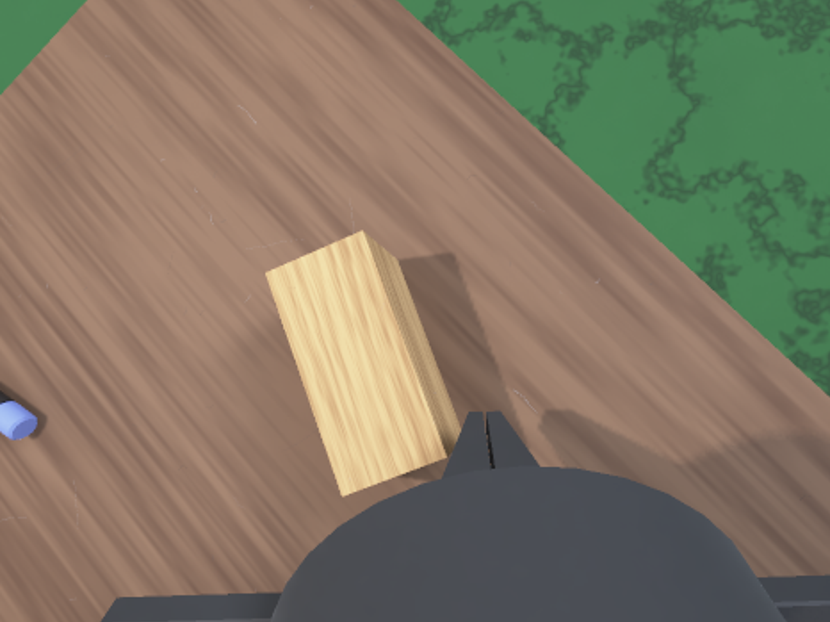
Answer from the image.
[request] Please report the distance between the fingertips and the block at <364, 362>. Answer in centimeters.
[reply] Roughly 4.0 cm.
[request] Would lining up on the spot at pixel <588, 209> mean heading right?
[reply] yes
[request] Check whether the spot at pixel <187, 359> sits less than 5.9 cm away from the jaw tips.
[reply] no
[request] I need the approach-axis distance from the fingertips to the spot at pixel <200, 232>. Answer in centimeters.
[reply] 8.4 cm along the approach axis.
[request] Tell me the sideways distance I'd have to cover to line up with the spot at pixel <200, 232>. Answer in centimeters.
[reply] About 11.1 cm to the left.
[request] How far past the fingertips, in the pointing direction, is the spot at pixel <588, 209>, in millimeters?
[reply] The spot at pixel <588, 209>: 61 mm.
